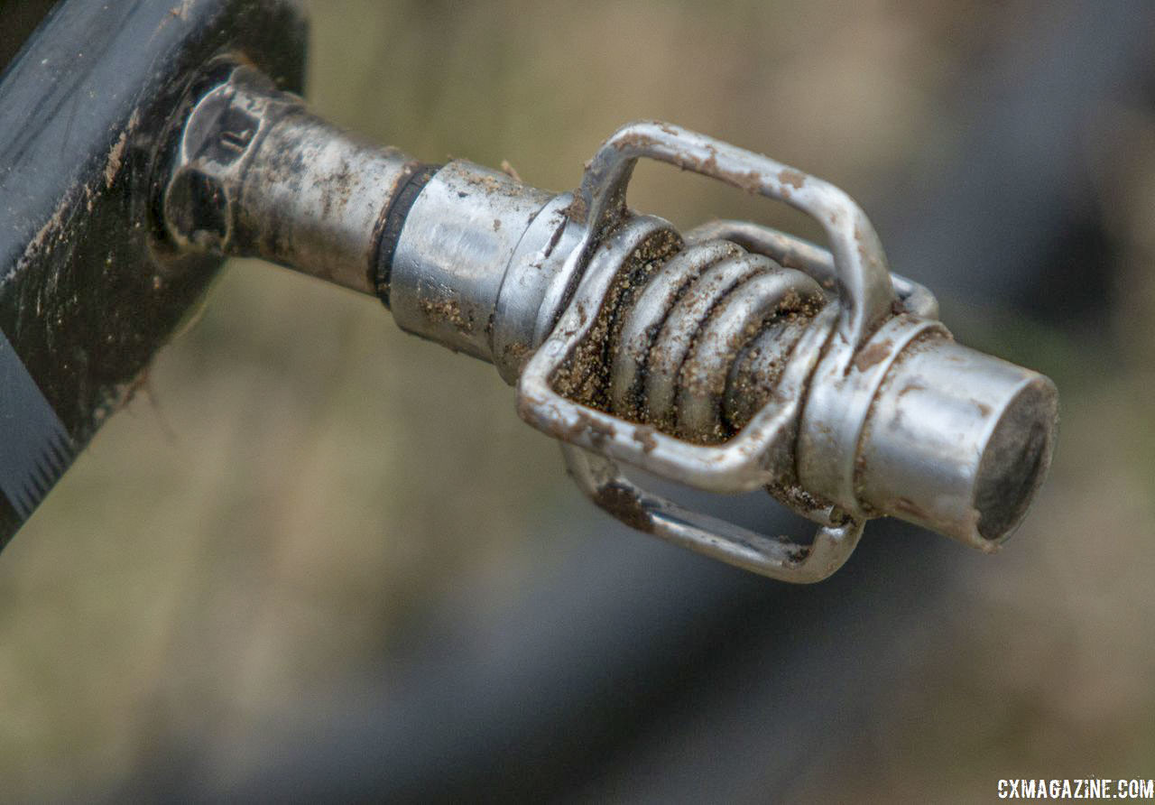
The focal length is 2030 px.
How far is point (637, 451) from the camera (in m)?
0.167
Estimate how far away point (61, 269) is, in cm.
18.7
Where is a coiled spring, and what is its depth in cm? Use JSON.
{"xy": [705, 338], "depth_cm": 17.6}
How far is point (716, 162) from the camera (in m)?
0.173
